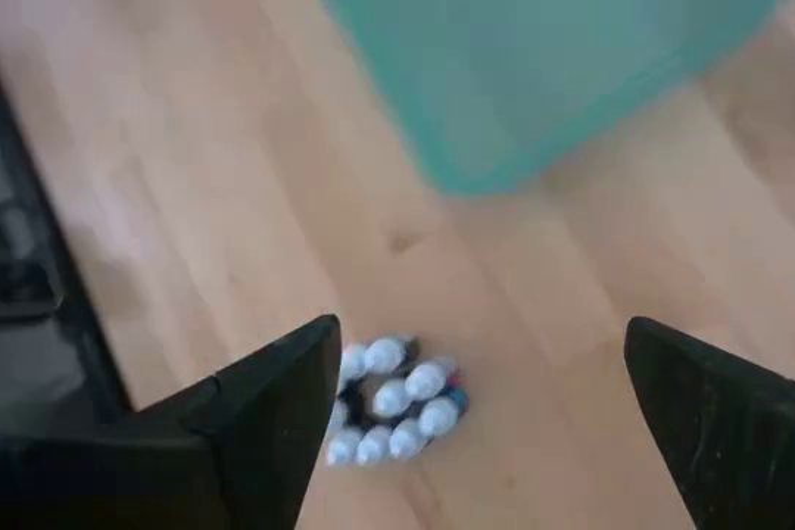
Quick check: is the hand left or right of the white cylinder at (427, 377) in the frame? Return JSON.

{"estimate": "right"}

Would moving right or moving left take the gripper away from the tiny white-capped bottle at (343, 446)? Return JSON.

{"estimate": "right"}

Moving forward 190 millimetres, would the gripper's fingertips go farther than the tiny white-capped bottle? Return JSON.

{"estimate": true}

Moving the gripper 66 millimetres ahead, are its fingertips carried past the white cylinder? Return JSON.

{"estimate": false}

To steer the gripper away from the tiny white-capped bottle, which vertical direction in the image is correct? Return JSON.

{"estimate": "up"}

